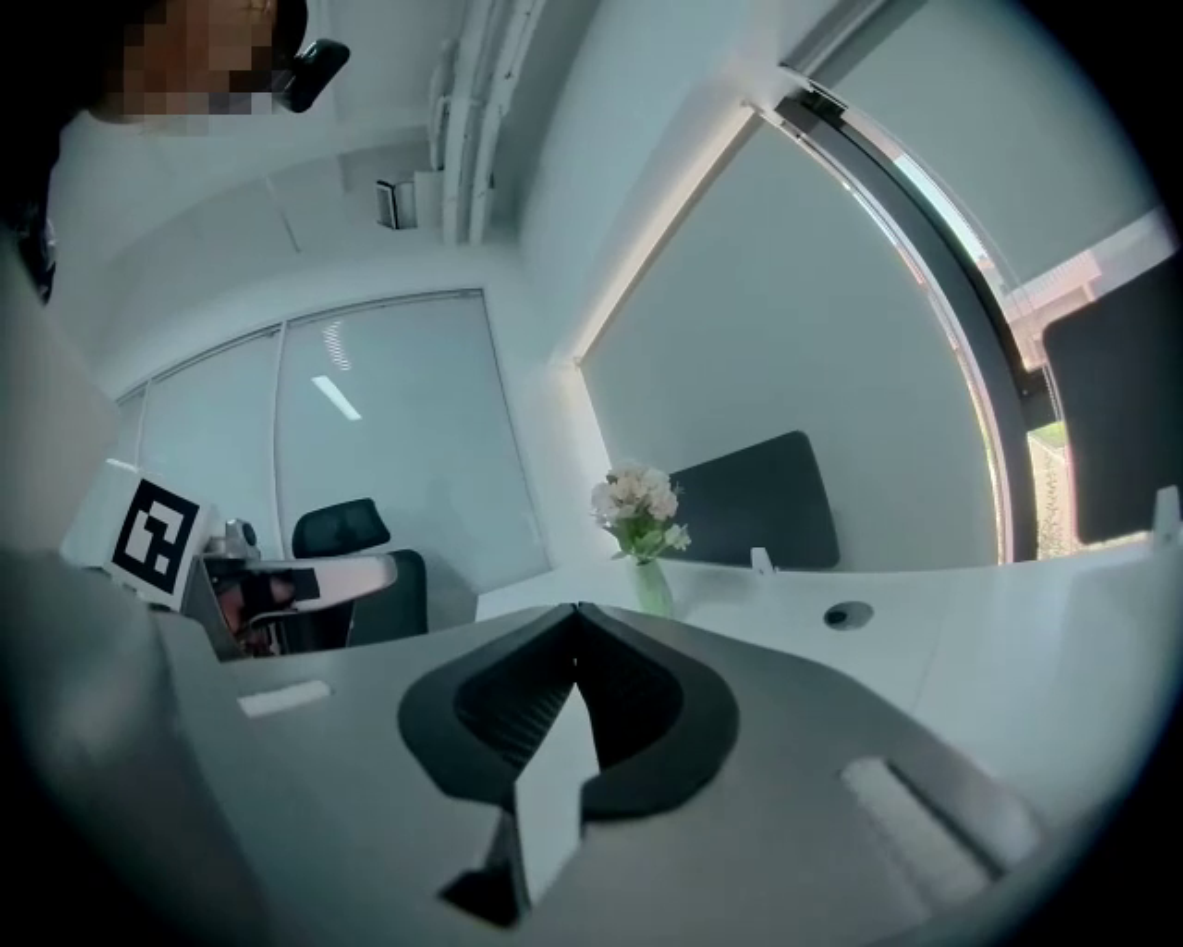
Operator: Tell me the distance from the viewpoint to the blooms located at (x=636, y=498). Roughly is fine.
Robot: 0.37 metres.
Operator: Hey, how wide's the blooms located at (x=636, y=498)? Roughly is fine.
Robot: 0.11 metres.
